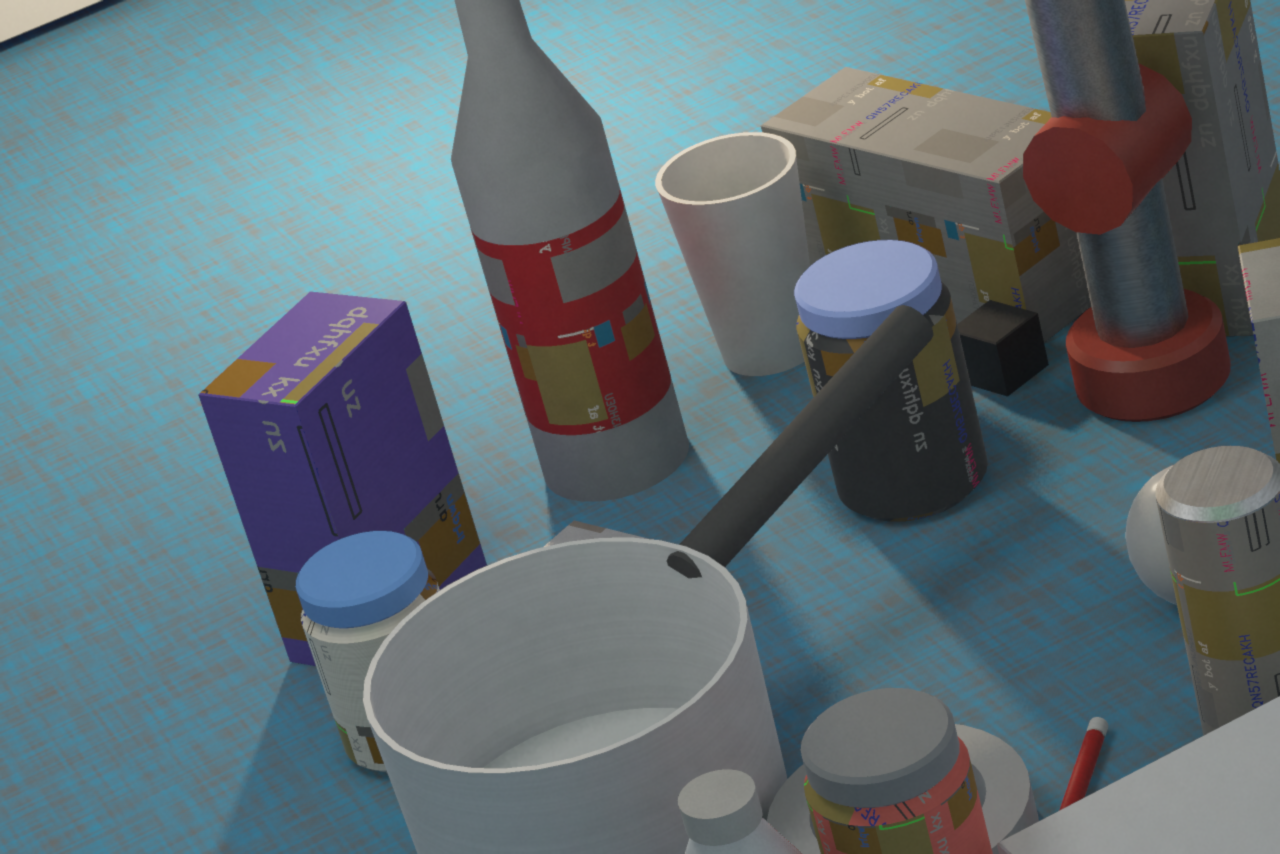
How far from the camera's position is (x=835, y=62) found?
2.318 metres

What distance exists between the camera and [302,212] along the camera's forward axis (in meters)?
2.316

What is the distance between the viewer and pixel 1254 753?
1525 millimetres

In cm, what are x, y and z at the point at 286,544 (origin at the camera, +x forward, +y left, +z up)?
(184.9, 16.7, -5.6)

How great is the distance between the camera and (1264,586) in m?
1.599

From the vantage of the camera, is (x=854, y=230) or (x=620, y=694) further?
(x=854, y=230)

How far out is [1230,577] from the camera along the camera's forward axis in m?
1.594

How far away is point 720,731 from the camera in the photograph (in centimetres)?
163.8

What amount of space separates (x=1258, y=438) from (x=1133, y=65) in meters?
0.189

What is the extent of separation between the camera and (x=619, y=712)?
1.790 meters

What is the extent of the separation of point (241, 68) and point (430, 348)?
1.463ft

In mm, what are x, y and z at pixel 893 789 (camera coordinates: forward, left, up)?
(1484, -96, -138)

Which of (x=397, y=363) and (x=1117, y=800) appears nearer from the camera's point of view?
(x=1117, y=800)

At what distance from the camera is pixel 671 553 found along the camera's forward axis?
1728 millimetres

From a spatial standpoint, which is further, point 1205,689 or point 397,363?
point 397,363

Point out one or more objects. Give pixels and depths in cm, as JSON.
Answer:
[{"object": "box", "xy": [933, 189], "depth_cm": 197.3}, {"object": "can", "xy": [1226, 575], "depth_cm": 159.4}]

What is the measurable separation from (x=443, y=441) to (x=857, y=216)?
0.277 meters

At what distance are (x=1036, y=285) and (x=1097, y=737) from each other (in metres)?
0.354
